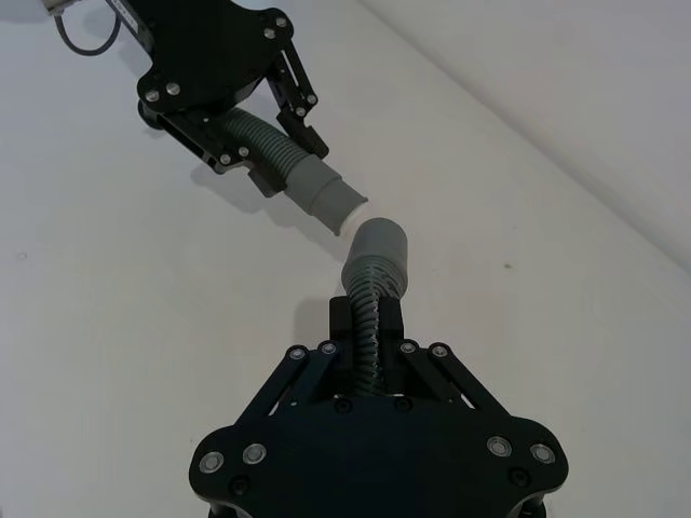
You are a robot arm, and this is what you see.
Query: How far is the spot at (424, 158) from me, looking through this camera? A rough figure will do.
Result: Roughly 14 in from the viewpoint.
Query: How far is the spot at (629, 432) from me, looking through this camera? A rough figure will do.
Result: Roughly 9 in from the viewpoint.
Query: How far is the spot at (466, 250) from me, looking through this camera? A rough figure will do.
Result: Roughly 12 in from the viewpoint.
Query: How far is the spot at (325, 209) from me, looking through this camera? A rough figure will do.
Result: Roughly 8 in from the viewpoint.
